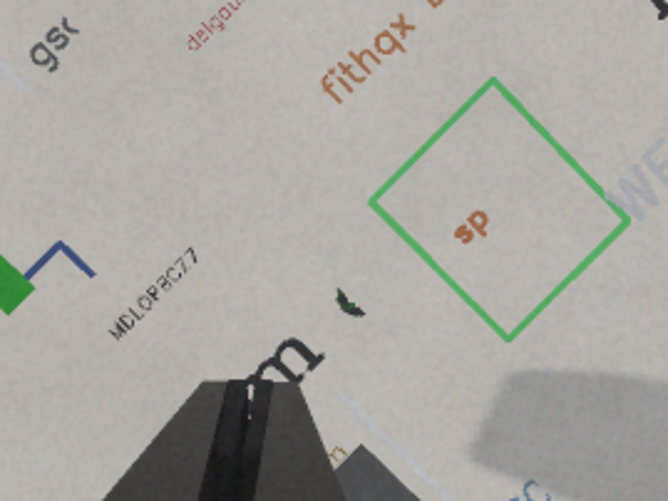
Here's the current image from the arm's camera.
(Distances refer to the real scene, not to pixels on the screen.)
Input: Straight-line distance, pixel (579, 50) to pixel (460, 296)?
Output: 3.5 centimeters
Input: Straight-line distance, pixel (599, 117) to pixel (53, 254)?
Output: 7.2 centimeters
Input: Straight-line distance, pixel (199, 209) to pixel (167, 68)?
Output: 1.8 centimeters
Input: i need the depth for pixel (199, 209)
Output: 15.8 centimeters
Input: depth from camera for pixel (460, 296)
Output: 16.2 centimeters
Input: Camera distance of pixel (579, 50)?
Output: 16.0 centimeters
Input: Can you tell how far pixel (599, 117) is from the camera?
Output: 16.1 centimeters
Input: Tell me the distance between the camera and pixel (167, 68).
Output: 15.6 centimeters
